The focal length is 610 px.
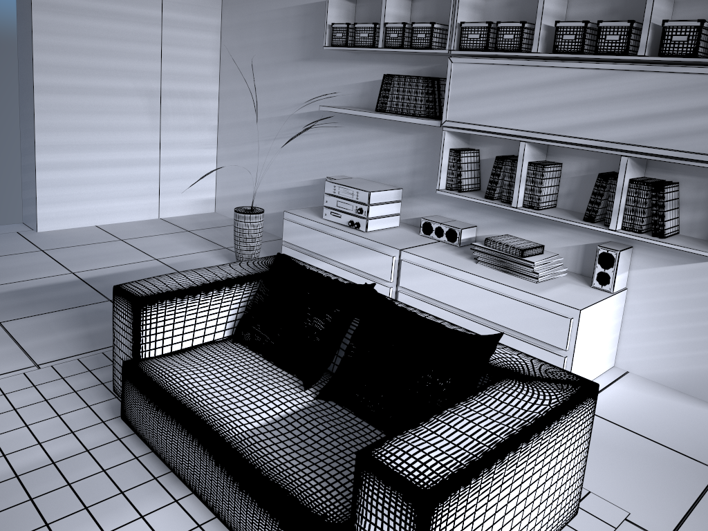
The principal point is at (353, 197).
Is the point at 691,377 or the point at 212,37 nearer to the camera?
the point at 691,377

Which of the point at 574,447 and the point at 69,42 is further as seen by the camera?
the point at 69,42

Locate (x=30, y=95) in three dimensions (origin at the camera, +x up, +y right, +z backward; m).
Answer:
(0.81, -2.56, -4.82)

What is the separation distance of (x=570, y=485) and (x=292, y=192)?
366 centimetres

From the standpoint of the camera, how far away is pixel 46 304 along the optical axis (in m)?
3.57

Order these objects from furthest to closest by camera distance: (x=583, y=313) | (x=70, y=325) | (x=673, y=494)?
(x=70, y=325) → (x=583, y=313) → (x=673, y=494)

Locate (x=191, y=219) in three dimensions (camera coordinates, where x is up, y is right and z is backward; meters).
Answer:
(-0.21, -1.55, -5.79)

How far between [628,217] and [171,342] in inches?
87.0

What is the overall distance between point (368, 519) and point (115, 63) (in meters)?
4.65

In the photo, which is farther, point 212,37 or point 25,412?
point 212,37

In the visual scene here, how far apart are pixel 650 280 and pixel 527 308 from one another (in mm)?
699

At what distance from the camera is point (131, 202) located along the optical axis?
552 cm

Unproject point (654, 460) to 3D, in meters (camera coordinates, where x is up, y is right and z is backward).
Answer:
(-1.08, 1.23, -2.50)

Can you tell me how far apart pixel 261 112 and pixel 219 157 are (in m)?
0.83

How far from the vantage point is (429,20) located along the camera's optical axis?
404cm

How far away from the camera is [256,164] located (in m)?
5.58

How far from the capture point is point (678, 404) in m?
2.98

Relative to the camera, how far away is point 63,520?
1922 mm

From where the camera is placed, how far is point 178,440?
2014 mm

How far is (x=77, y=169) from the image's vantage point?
16.8 feet

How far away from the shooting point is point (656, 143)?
9.22 ft

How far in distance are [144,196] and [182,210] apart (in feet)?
1.40

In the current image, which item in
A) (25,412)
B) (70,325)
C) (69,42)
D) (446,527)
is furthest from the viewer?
(69,42)
